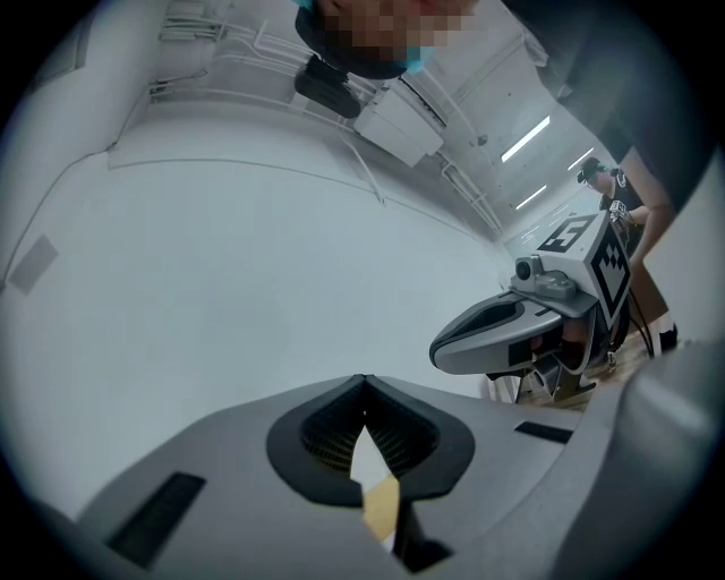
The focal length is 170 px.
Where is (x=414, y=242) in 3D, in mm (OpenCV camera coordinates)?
(371, -334, 1150)

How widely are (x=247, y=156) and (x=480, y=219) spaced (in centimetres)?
511.6

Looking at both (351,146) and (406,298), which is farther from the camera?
(351,146)

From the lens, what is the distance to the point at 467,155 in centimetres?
208.6

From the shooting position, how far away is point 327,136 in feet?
4.487

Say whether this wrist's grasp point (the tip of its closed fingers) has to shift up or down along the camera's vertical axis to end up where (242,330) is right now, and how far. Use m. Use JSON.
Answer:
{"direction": "down", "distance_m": 0.051}

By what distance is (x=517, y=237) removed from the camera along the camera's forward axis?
434.0 centimetres

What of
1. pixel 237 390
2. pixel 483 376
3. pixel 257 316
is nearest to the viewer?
pixel 237 390

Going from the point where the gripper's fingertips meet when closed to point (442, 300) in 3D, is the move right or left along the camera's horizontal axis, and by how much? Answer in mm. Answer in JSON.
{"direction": "right", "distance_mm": 495}

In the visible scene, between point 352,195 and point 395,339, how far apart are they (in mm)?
897

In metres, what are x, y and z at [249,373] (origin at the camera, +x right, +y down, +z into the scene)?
(-0.273, 0.204, 0.351)

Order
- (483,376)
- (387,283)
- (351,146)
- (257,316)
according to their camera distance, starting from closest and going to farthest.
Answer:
1. (257,316)
2. (387,283)
3. (483,376)
4. (351,146)

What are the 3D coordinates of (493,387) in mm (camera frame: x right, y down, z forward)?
(788, 585, 788)

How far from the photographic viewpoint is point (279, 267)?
525 millimetres

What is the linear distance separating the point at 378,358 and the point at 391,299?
27.2 cm

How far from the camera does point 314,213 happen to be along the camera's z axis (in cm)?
73.5

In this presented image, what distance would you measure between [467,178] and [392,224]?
225.6 cm

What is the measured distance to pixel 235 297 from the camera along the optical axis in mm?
409

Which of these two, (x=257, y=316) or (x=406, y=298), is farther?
(x=406, y=298)

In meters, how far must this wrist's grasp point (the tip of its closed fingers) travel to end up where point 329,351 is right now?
0.417

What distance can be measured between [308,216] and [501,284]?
3.087 metres

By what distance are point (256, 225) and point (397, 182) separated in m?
1.658

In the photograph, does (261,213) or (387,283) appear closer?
(261,213)

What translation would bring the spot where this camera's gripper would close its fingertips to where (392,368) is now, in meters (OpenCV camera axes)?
(0.105, 0.232, 0.474)

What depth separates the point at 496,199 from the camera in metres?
3.299

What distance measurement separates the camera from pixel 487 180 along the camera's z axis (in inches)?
105.07

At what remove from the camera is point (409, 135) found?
1408 millimetres
